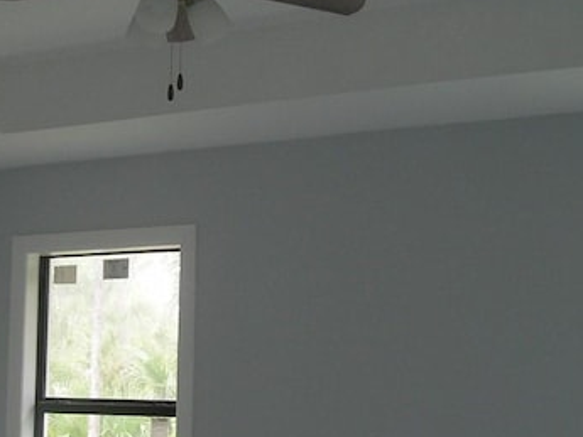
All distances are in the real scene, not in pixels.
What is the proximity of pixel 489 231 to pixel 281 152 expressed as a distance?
0.97 meters

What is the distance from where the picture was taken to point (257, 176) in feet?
14.6

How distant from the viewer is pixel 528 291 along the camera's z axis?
390cm

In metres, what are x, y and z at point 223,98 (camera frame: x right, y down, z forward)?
(-0.26, -0.46, 3.91)

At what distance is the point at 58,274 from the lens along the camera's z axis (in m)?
4.93

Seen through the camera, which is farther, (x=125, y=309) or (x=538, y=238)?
(x=125, y=309)

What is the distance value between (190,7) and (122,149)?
1.96m

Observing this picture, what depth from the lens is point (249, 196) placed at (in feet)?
14.6

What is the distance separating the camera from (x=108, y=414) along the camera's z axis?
15.4 ft

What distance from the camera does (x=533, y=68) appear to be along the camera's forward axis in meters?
3.47

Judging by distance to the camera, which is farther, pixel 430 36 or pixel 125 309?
pixel 125 309

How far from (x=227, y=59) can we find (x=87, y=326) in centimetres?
164

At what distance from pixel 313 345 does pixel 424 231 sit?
0.66m

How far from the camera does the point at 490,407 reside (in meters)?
3.88

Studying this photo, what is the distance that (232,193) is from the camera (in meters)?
4.48

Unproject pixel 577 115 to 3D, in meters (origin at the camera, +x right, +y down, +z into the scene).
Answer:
(1.08, -0.39, 3.94)

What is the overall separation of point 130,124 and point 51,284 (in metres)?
1.20

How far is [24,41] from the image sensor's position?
4.00 metres

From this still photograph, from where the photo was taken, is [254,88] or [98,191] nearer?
[254,88]

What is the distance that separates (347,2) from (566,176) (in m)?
1.58

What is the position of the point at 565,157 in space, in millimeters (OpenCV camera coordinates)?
(1039, -229, 3926)
